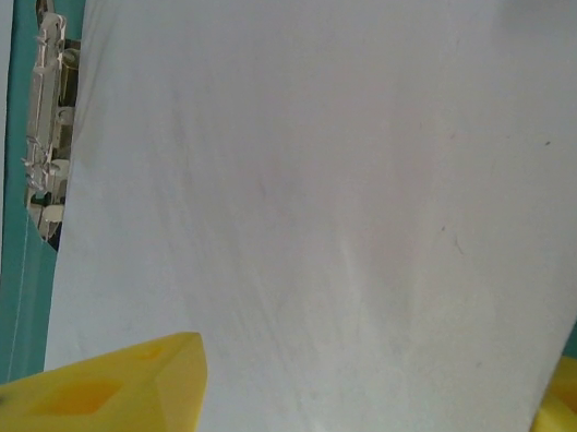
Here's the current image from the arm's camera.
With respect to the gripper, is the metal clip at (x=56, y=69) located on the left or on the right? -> Left.
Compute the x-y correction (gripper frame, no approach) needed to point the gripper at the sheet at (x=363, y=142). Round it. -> Right: 1 centimeter, then up: 3 centimeters.
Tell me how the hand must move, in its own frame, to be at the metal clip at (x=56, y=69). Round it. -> Left: 12 centimeters, then up: 4 centimeters, then forward: 11 centimeters.
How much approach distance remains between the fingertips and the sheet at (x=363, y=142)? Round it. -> 5 centimeters.
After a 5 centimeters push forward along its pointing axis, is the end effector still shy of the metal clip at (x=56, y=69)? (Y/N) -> Y.
